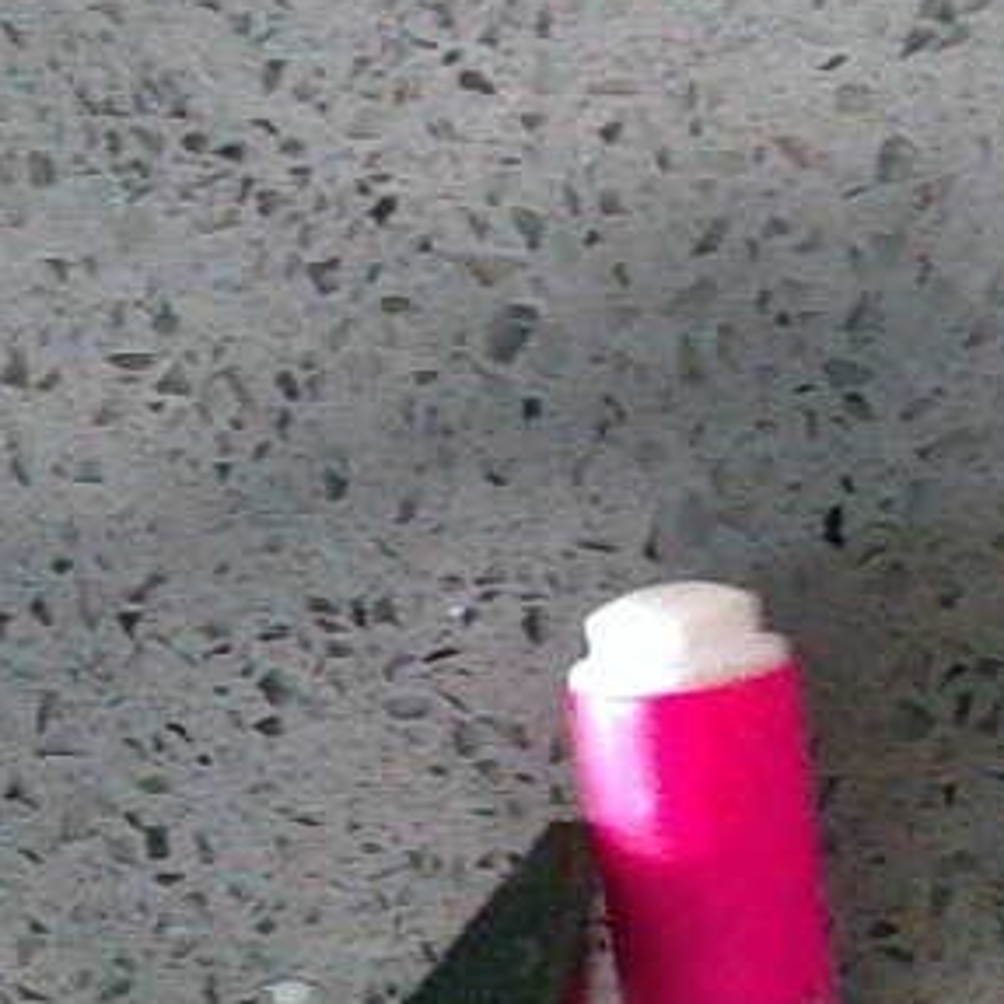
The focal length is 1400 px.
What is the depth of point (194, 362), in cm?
10.9
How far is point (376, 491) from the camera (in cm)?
10.8
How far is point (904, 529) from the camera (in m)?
0.104
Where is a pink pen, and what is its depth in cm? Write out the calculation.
Location: (687, 690)
Opposite edges: (625, 1001), (830, 975)
Size in the image = sqrt((830 - 625)**2 + (1001 - 975)**2) = 207 px
Physical size ~ 1.4 cm
Distance from the camera = focal length * physical size / size in the image = 1400 * 1.4 / 207 = 9.5 cm
